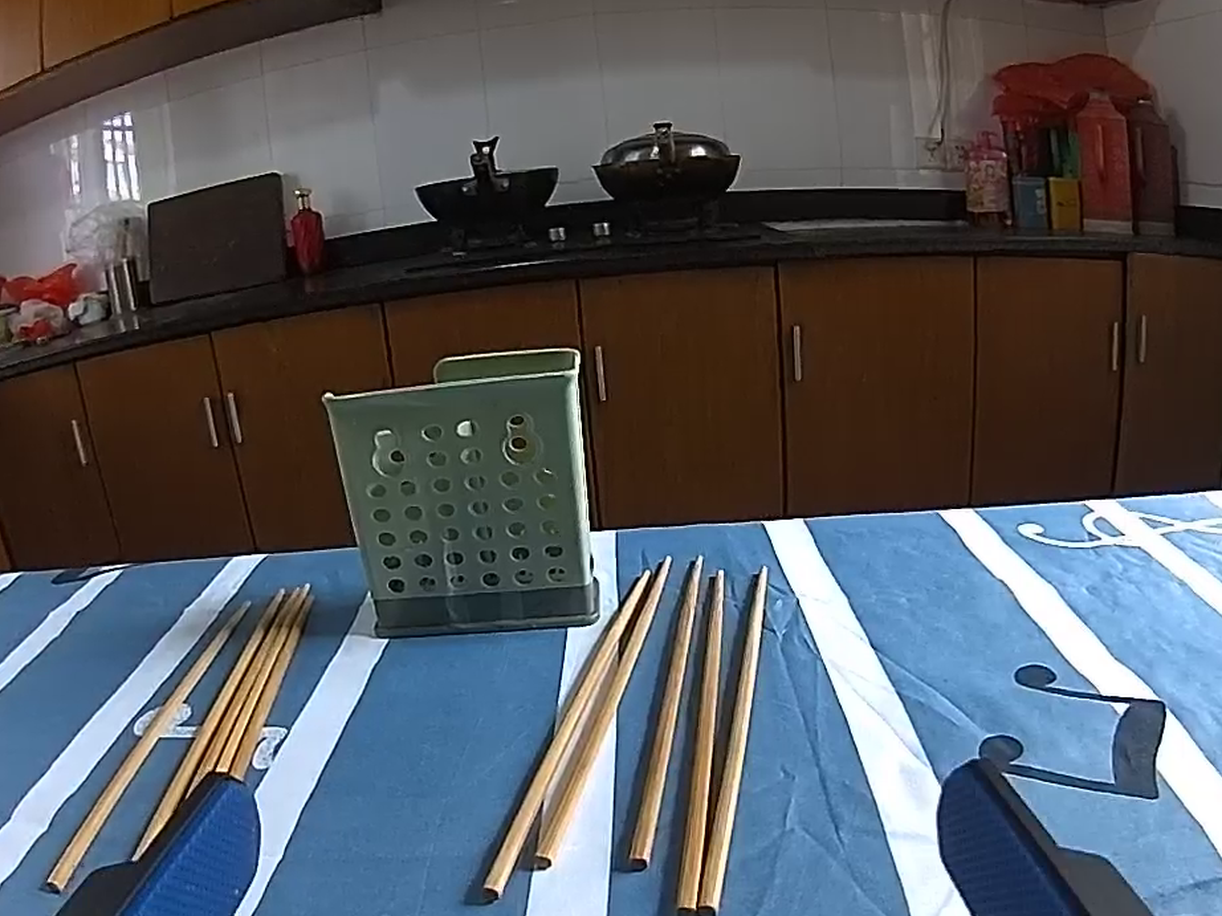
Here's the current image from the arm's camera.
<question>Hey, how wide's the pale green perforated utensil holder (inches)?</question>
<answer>5.1</answer>
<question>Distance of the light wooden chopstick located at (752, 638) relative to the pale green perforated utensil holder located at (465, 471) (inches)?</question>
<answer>6.8</answer>
